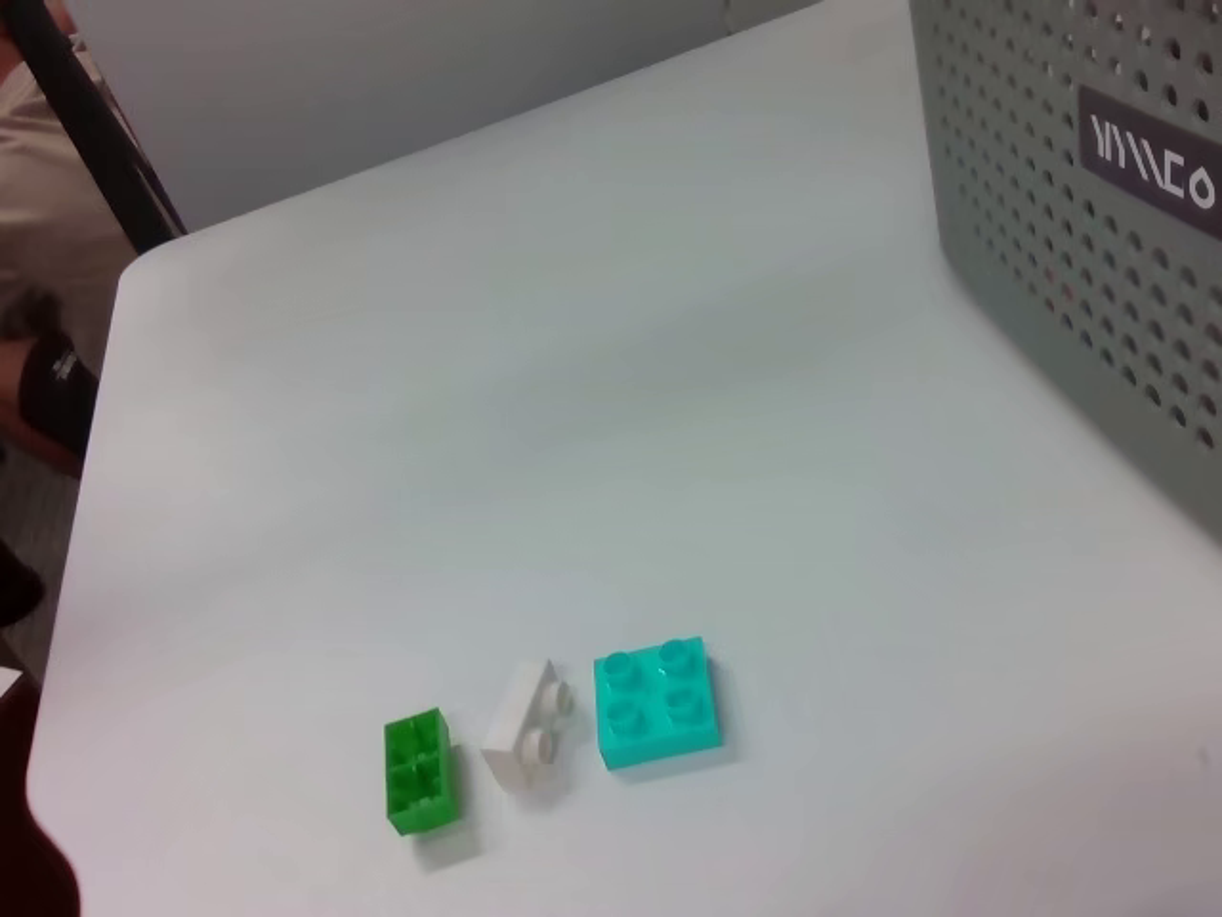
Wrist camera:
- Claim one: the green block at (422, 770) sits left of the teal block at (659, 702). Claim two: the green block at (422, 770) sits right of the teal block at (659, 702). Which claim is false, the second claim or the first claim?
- The second claim.
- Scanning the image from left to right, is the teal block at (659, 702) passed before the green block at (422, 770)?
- No.
